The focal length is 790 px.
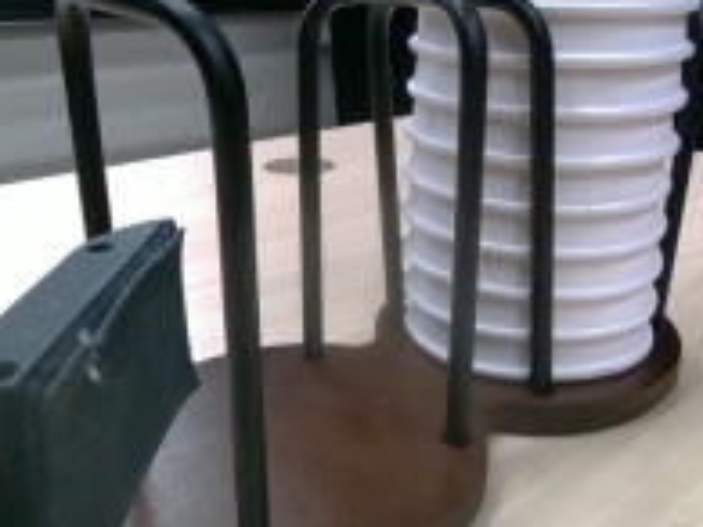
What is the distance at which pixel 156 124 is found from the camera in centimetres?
169.4

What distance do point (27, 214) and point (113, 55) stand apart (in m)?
1.243

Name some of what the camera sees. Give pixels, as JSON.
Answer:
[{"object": "bare ring", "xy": [315, 453]}]

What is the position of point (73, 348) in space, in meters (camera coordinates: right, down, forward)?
(-0.023, 0.007, 0.068)

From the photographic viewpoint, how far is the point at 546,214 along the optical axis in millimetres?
214

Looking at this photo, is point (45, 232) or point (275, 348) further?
point (45, 232)

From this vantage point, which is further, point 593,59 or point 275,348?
point 275,348

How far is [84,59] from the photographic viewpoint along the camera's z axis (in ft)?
0.582

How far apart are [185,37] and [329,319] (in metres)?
0.194

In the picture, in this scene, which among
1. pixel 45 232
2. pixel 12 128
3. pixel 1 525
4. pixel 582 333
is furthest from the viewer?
pixel 12 128

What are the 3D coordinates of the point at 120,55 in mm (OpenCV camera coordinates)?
(-467, -423, 1600)

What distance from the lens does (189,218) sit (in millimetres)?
443

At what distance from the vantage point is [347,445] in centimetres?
21.4

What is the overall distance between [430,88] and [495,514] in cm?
12.1

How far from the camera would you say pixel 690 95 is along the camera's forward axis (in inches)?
9.45

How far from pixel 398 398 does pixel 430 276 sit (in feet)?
0.131

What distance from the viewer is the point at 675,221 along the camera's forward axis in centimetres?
25.7

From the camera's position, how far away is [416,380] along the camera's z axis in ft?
0.804
